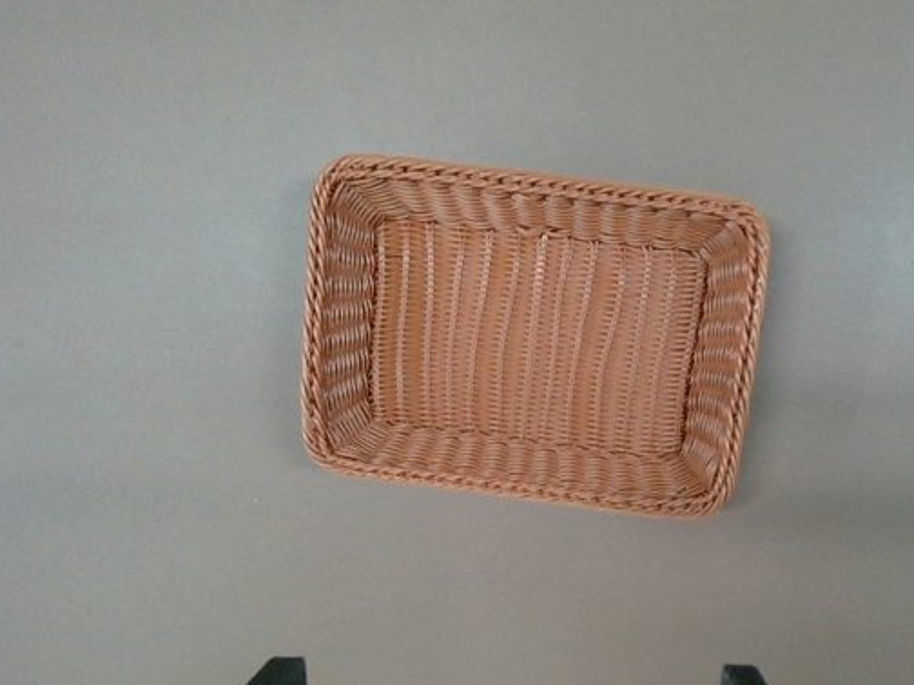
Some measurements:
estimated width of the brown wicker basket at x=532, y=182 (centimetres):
24.1
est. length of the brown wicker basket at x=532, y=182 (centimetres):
34.3
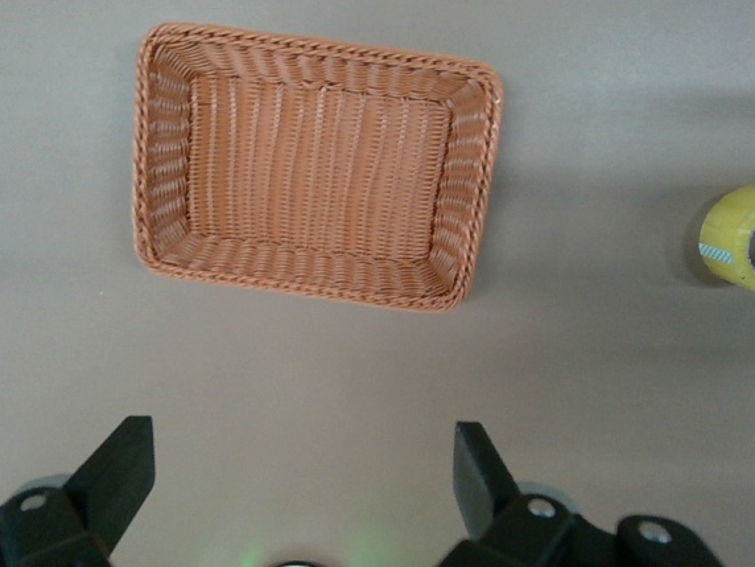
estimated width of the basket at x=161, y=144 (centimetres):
24.1
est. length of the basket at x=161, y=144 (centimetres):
34.3
